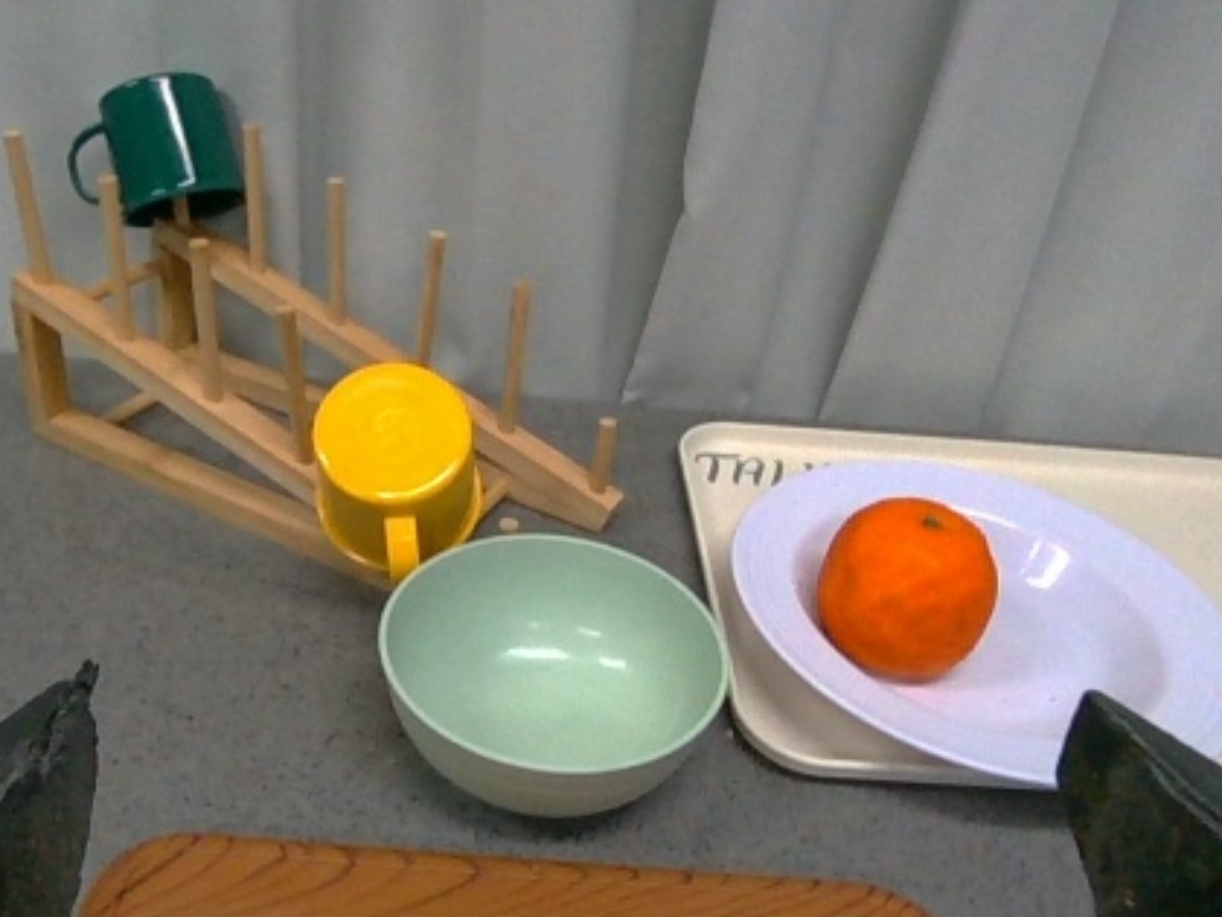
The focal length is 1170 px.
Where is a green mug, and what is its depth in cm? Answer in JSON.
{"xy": [161, 120], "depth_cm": 63.8}
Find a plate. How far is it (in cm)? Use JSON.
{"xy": [1098, 615], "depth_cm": 57.5}
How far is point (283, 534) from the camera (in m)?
0.592
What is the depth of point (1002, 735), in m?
0.493
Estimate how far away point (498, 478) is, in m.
0.632
